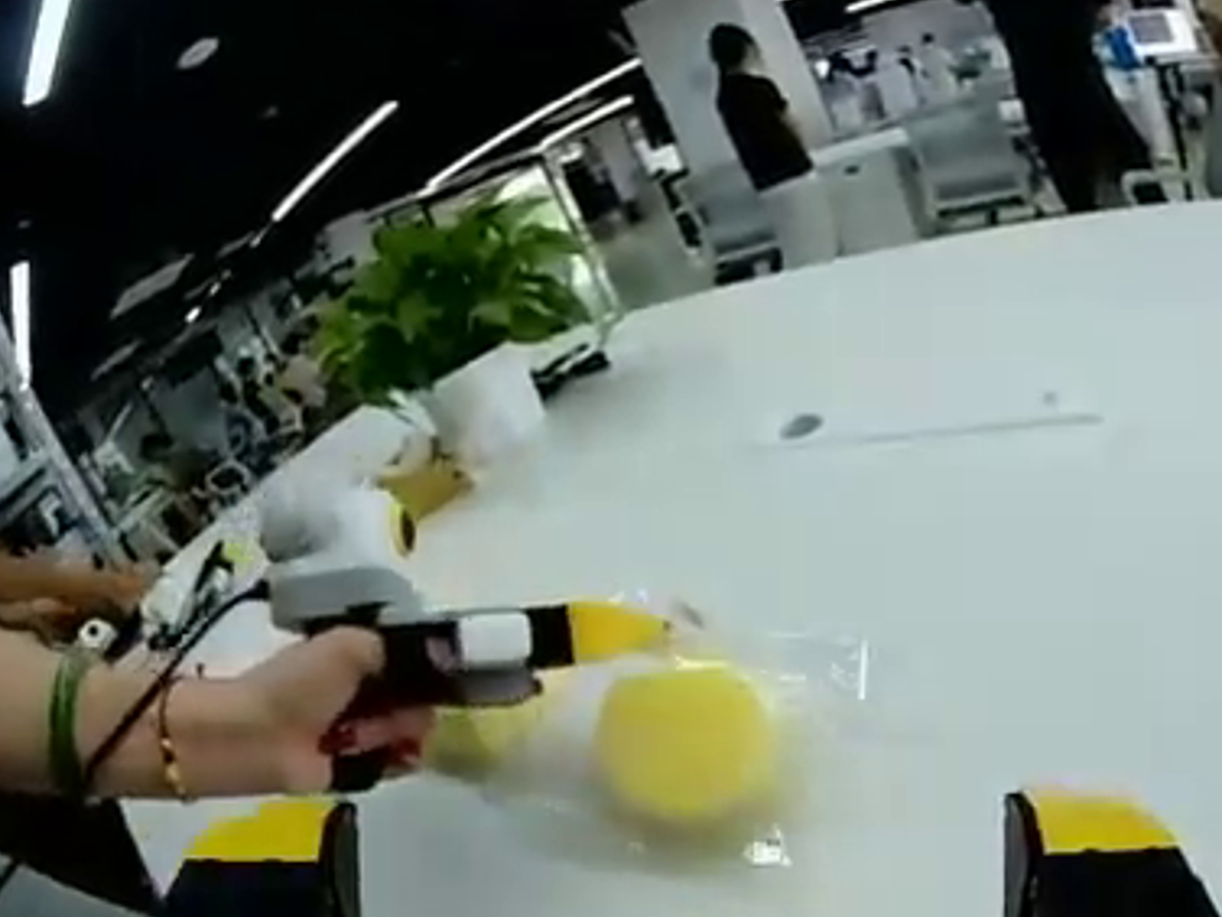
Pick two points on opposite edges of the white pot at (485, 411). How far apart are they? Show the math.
Physical size ≈ 13.4 cm
Edge pixels: (439, 435), (530, 385)
Size in pixels = √((530 - 439)² + (435 - 385)²) = 104 px
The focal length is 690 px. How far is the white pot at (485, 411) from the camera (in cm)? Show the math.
Distance from the camera = focal length · physical size / size in pixels = 690 · 13.4 / 104 = 88.9 cm
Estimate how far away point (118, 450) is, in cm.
432.9
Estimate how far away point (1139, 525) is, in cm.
31.7
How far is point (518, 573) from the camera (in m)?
0.57
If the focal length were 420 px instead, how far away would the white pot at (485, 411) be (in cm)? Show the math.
Distance from the camera = focal length · physical size / size in pixels = 420 · 13.4 / 104 = 54.1 cm
